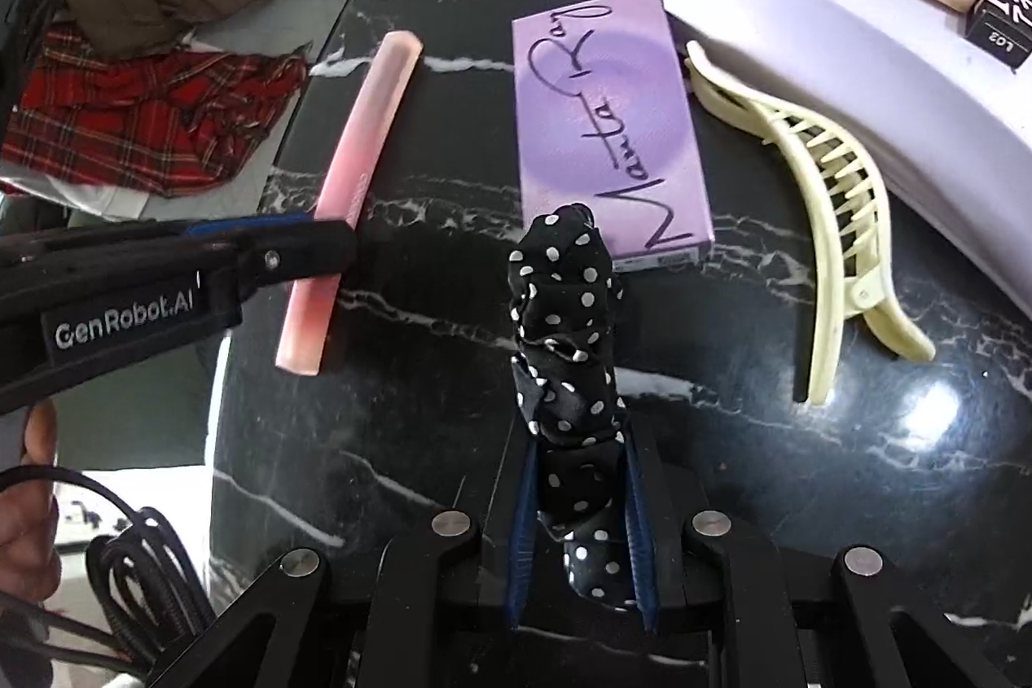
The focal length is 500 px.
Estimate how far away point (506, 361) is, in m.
0.148
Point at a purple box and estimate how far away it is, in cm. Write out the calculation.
Position in the image: (607, 136)
Edge pixels: (519, 153), (690, 120)
Apparent size = √((690 − 519)² + (153 − 120)²) = 174 px
True size ≈ 5.0 cm
Depth = focal length × true size ÷ apparent size = 500 × 5.0 ÷ 174 = 14.4 cm
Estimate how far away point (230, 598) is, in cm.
15.6
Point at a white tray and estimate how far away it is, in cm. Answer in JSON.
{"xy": [950, 155], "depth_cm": 9.6}
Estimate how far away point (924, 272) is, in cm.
12.5
